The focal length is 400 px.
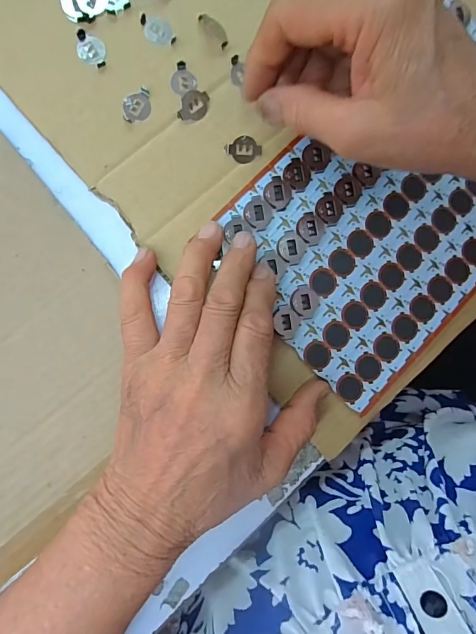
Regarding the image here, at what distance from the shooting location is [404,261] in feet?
0.88

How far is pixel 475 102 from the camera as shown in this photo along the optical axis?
171mm

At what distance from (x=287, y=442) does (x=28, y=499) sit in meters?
0.15

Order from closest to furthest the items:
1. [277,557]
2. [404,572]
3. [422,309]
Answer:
[404,572]
[277,557]
[422,309]

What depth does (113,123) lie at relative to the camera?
24.6 cm

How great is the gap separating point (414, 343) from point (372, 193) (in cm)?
10.3

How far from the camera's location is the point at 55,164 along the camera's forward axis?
241 mm

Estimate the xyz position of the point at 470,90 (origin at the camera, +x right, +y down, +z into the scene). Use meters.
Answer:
(0.098, -0.095, 0.169)

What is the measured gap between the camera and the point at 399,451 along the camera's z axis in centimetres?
28.5

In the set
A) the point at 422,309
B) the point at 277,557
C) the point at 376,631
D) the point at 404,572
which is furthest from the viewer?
the point at 422,309

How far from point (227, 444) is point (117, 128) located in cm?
19.6

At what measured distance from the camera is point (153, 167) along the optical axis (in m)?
0.25

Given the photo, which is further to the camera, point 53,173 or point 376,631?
point 53,173

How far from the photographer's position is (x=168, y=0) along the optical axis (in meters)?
0.25

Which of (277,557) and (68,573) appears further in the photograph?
(277,557)

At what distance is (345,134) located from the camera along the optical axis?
19.2 centimetres

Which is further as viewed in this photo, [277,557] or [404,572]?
[277,557]

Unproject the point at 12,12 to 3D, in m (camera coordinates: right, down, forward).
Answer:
(-0.133, -0.179, 0.238)

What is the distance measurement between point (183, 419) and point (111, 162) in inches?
6.31

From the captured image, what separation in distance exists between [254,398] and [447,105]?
153 mm

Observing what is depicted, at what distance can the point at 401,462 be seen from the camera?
27.2cm

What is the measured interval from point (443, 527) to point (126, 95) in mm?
311

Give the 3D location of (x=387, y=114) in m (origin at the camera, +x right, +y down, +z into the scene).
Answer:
(0.066, -0.089, 0.177)
